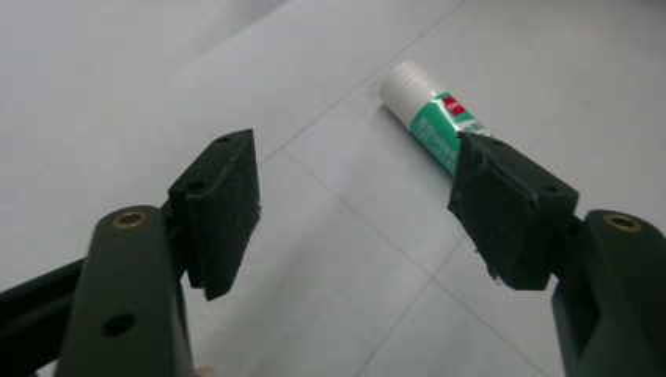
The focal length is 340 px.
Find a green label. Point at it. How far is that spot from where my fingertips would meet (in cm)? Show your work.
Where the fingertips would meet: pixel (347, 173), depth ≈ 10.8 cm
Green label: pixel (442, 120), depth ≈ 15.2 cm
Forward = object depth − fingertip depth = 15.2 − 10.8 = 4.4 cm
Right of the fingertips ≈ 4.4 cm
Down from the fingertips ≈ -2.6 cm
Distance = √(forward² + right² + down²) = √(4.4² + 4.4² + (-2.6)²) = 6.7 cm
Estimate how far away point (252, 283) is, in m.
0.138
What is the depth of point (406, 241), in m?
0.150
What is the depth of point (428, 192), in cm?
16.2
